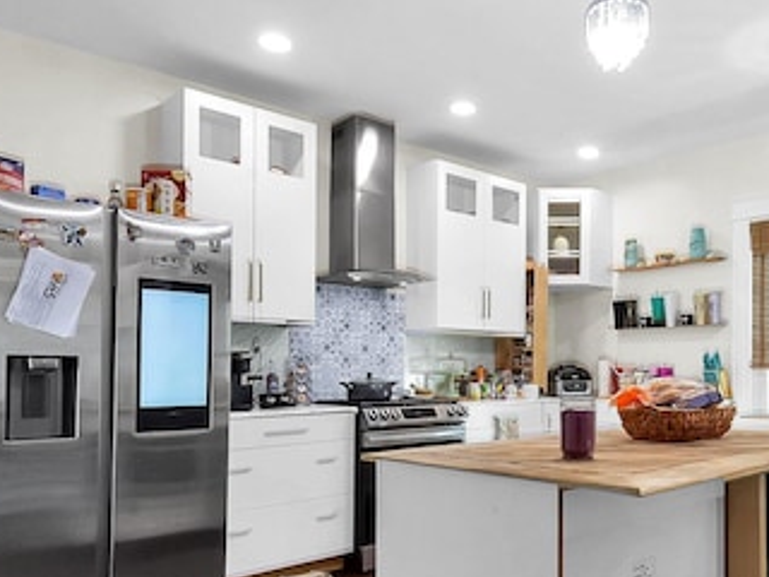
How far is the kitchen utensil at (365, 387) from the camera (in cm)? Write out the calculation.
Endpoints: (344, 388), (396, 383)
True span: about 31.4 cm
Span in the image = sqrt((396 - 344)^2 + (388 - 383)^2) = 52 px
Focal length: about 700 px
Depth = focal length * true span / span in the image = 700 * 31.4 / 52 = 422.7 cm
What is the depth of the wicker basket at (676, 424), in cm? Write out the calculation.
Endpoints: (620, 423), (732, 422)
True span: about 32.5 cm
Span in the image = sqrt((732 - 620)^2 + (423 - 422)^2) = 112 px
Depth = focal length * true span / span in the image = 700 * 32.5 / 112 = 203.1 cm
